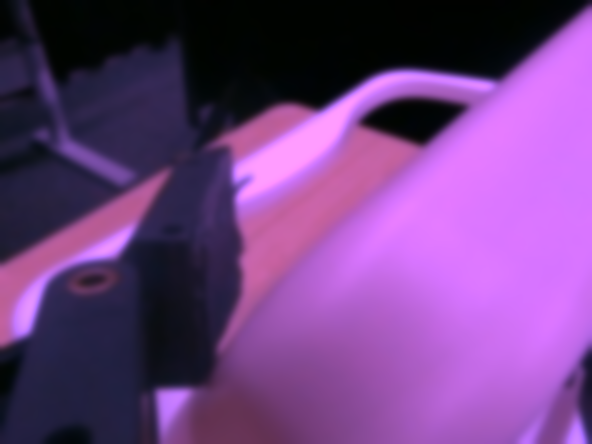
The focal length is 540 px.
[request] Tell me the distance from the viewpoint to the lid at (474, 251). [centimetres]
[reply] 6.6 centimeters
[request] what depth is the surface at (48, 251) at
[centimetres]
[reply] 47.5 centimeters
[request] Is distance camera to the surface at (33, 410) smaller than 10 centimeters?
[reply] Yes
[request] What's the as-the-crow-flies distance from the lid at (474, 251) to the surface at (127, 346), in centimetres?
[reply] 4.4 centimeters
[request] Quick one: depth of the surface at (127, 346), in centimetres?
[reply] 6.5 centimeters
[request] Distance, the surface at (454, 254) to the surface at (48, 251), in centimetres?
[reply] 47.3 centimeters
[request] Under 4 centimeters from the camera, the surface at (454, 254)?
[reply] No
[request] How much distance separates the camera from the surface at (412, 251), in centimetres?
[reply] 6.6 centimeters
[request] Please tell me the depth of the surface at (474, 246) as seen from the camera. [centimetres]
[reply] 6.7 centimeters
